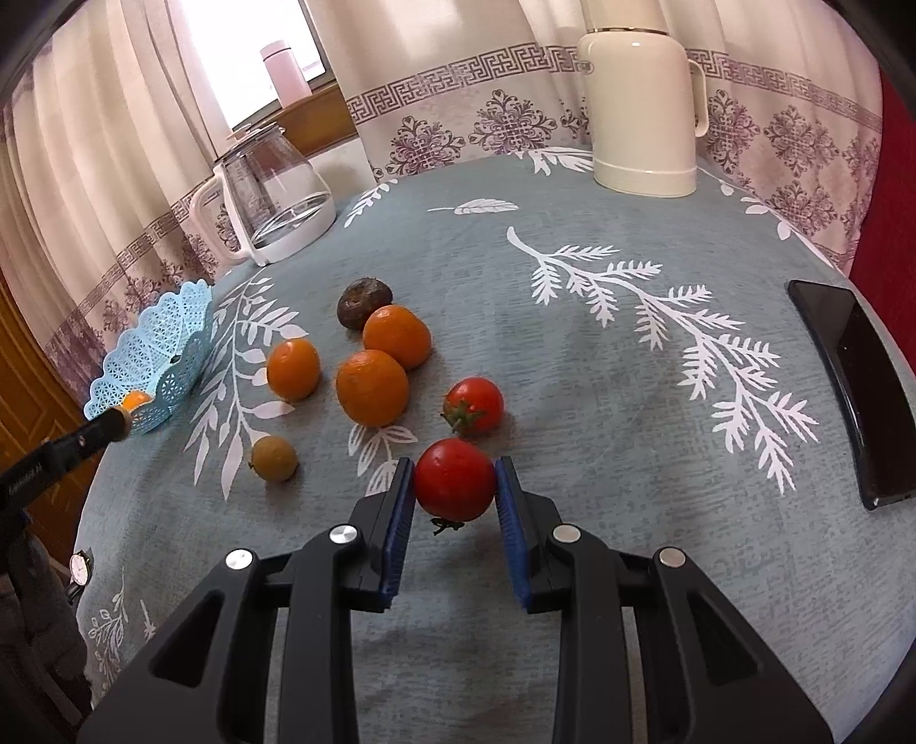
With two side-by-side cameras at this spot, which would have the smaller pixel offset between views: the tomato at (472, 406) or the dark brown fruit at (364, 295)?
the dark brown fruit

Relative to the dark brown fruit at (364, 295), does the tomato at (472, 406) belong to the background or the foreground of the shot?
the foreground

